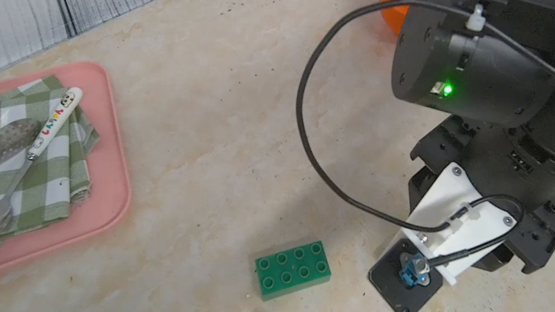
Okay, and how long is the dark green brick at pixel (296,268)?
a) 0.176 m b) 0.104 m c) 0.062 m
c
